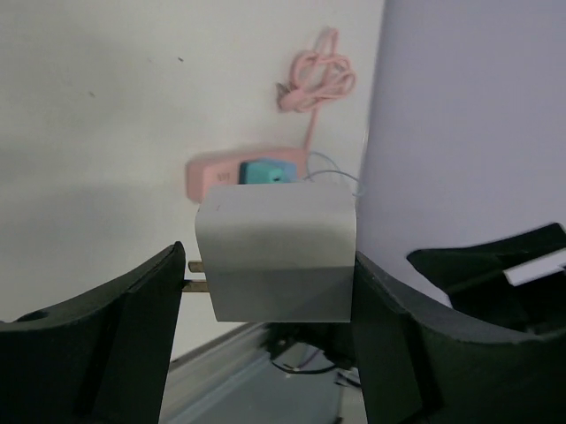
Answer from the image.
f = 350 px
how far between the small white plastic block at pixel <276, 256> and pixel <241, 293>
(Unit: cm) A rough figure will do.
2cm
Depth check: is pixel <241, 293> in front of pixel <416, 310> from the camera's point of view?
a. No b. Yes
a
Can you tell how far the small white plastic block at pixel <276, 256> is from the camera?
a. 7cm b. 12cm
b
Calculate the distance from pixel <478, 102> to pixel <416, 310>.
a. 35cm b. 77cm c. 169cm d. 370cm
b
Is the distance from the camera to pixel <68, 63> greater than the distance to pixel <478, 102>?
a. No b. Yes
a
